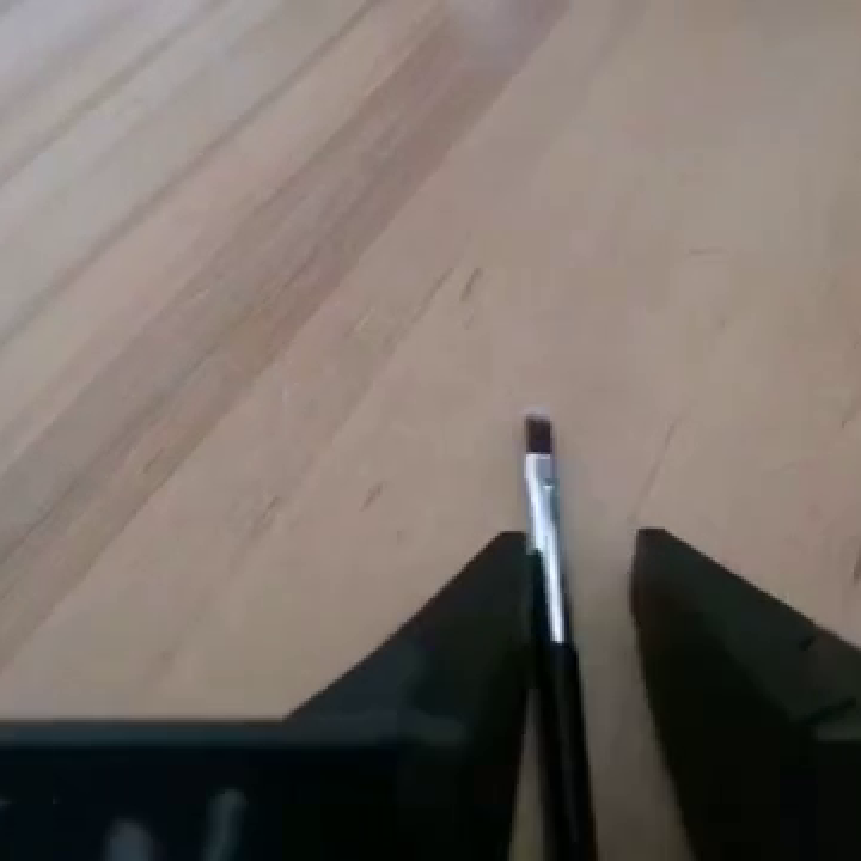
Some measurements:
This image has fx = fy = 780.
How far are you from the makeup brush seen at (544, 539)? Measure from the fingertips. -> About 14 millimeters.
